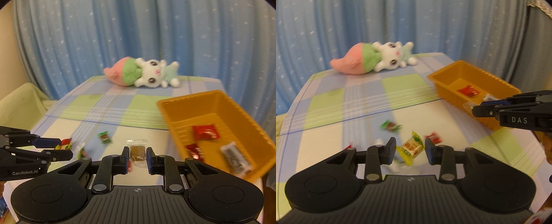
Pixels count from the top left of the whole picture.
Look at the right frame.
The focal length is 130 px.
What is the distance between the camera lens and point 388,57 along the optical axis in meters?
0.487

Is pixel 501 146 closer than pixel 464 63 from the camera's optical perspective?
Yes

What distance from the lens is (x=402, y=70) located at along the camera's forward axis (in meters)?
0.534

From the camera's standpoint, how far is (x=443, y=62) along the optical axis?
0.597m

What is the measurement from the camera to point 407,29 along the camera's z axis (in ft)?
2.207

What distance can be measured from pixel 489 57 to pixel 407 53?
36.33 inches

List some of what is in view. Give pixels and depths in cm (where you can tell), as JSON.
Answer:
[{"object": "yellow candy", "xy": [411, 150], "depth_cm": 14.6}, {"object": "orange tray", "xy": [450, 86]}, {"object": "checked worktop", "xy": [362, 96], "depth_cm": 40.1}]

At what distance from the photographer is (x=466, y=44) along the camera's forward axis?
802mm

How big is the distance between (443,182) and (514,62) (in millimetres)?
1390

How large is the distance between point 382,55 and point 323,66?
41.7cm

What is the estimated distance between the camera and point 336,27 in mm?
510

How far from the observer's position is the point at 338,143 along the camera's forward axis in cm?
27.5

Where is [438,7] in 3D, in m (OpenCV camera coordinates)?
(0.157, -0.574, 0.549)

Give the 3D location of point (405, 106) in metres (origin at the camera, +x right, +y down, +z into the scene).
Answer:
(-0.014, -0.009, 0.369)

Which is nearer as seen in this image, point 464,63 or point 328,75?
point 464,63

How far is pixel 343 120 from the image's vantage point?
12.91 inches

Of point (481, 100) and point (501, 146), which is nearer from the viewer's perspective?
point (501, 146)

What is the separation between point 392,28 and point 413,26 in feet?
0.444
